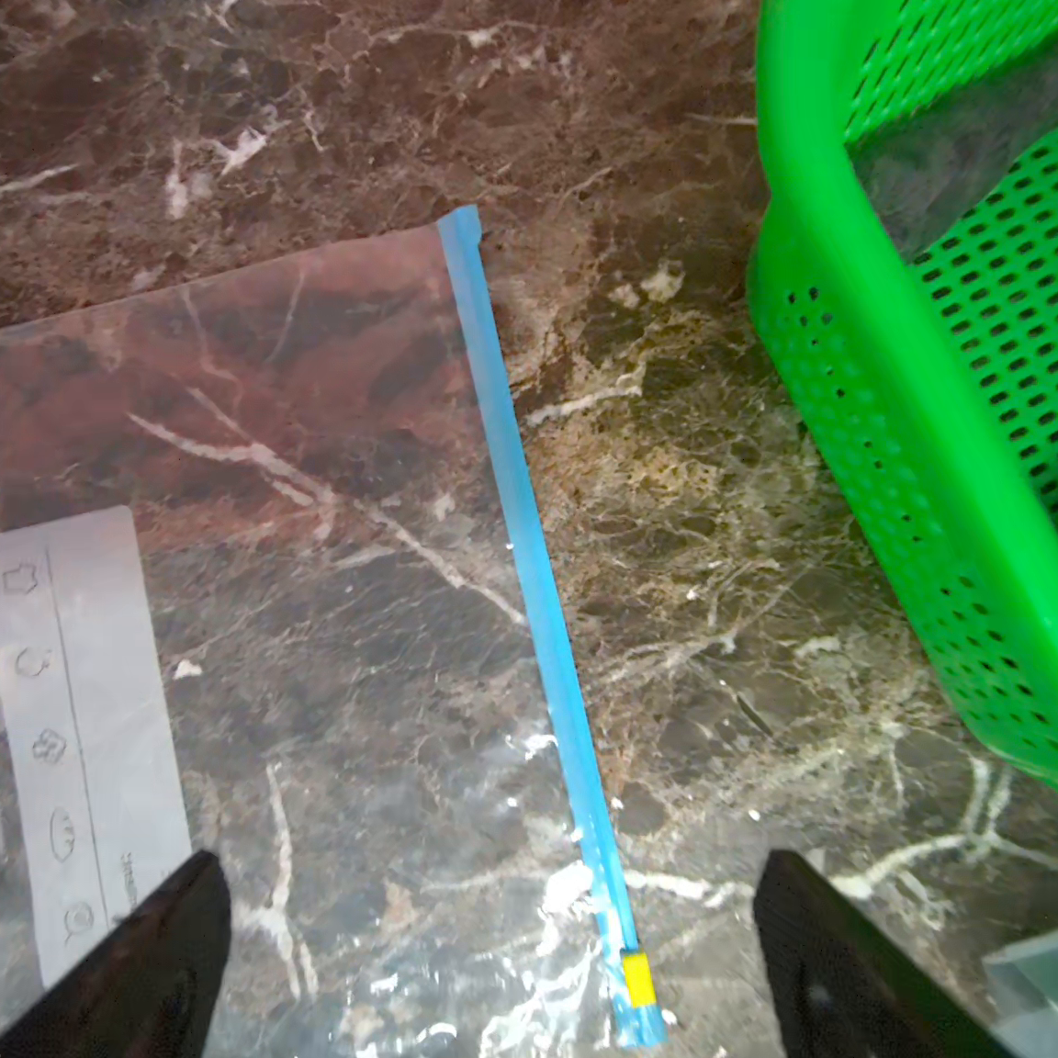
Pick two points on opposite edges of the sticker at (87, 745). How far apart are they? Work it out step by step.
Actual size ≈ 5.2 cm
Edges: (11, 757), (170, 733)
Size in the image = sqrt((170 - 11)^2 + (757 - 733)^2) = 161 px
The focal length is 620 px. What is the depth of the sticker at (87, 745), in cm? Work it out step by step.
Depth = focal length * actual size / size in the image = 620 * 5.2 / 161 = 20.0 cm
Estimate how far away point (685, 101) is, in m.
0.228
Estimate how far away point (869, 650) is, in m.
0.211
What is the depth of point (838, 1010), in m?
0.075
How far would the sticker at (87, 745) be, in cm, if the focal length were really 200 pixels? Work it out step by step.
Depth = focal length * actual size / size in the image = 200 * 5.2 / 161 = 6.5 cm
